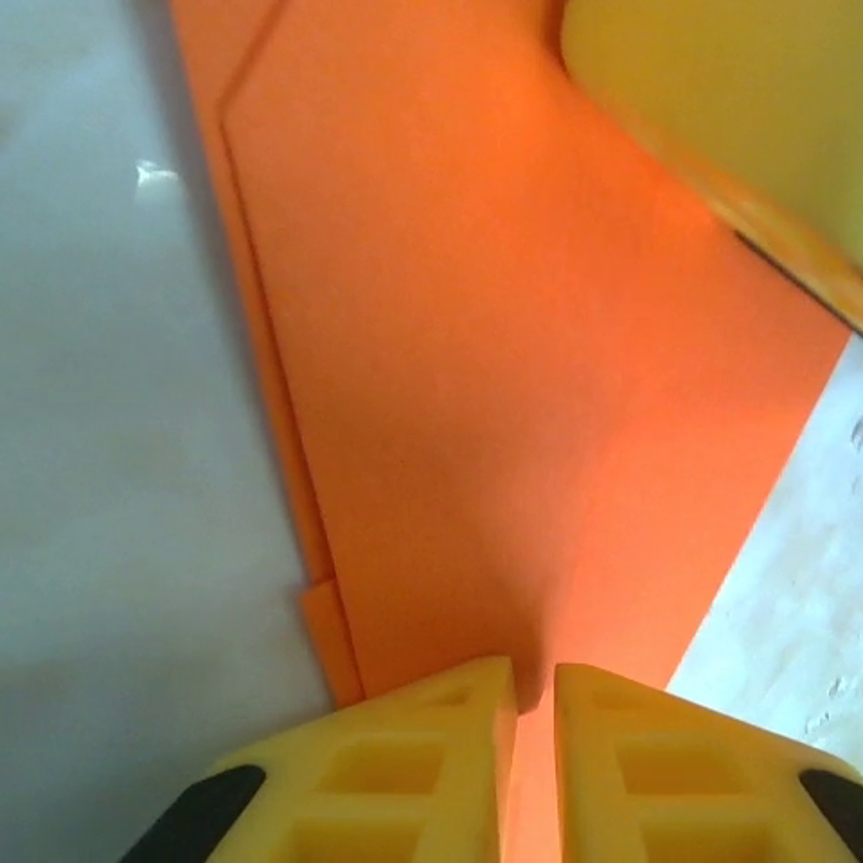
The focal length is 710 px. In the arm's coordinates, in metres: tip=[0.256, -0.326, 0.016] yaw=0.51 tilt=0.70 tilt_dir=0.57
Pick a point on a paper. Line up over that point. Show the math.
Paper: pixel (502, 360)
Spot straight below the gripper: (520, 685)
Offset right in the image ≈ -0.002 m
Offset up in the image ≈ 0.046 m
Image right, in the arm's axes = (cos(yaw), sin(yaw)) = (cos(0.51), sin(0.51)) = (0.873, 0.488)
Image up, in the arm's axes = (-sin(yaw), cos(yaw)) = (-0.488, 0.873)
Move = offset right × image right + offset up × image up = -0.002 × (0.873, 0.488) + 0.046 × (-0.488, 0.873) = (-0.024, 0.039) m
Target = tip + move = (0.256, -0.326) + (-0.024, 0.039) = (0.232, -0.287) m
Distance to move = √((-0.024)² + 0.039²) = 0.046 m
Lined up already (within 0.02 m)? 0.046 ≥ 0.02, so no
